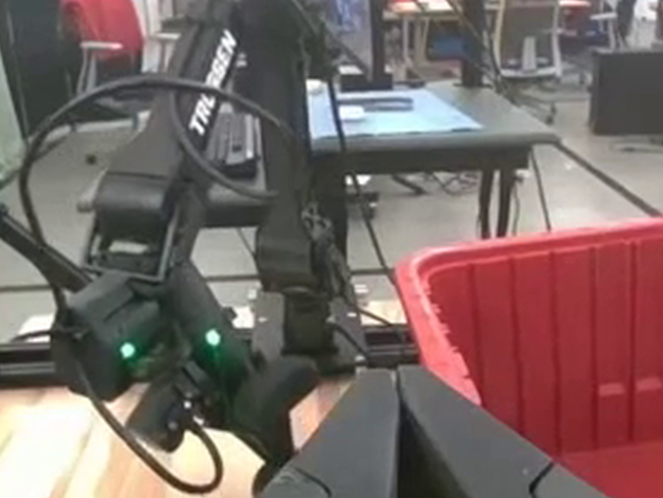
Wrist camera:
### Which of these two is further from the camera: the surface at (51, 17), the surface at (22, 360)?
The surface at (51, 17).

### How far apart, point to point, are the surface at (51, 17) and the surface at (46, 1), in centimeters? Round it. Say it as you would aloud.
Ten centimetres.

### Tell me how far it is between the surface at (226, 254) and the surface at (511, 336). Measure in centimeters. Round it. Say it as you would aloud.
Two hundred seventy-six centimetres.

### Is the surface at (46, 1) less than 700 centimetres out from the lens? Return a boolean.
True

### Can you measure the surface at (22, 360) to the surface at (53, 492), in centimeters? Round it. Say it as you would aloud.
Twenty-four centimetres.

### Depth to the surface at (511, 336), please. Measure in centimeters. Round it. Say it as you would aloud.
Sixty-two centimetres.

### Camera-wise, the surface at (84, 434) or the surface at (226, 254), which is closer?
The surface at (84, 434).

